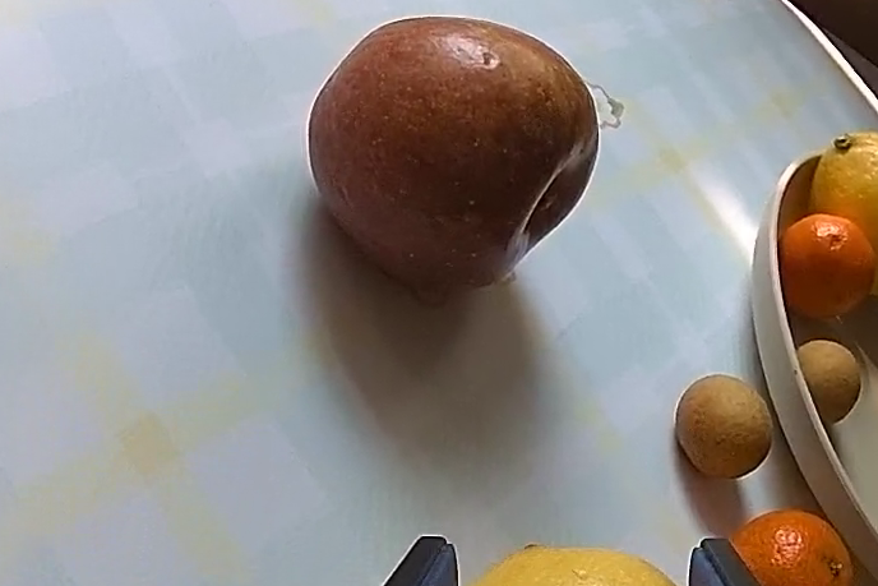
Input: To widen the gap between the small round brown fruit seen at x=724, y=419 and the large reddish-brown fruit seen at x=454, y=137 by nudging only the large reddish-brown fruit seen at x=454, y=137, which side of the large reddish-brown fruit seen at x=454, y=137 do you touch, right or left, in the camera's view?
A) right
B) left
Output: A
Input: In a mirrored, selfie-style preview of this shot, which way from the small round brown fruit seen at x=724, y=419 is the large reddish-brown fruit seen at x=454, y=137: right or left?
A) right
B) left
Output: A
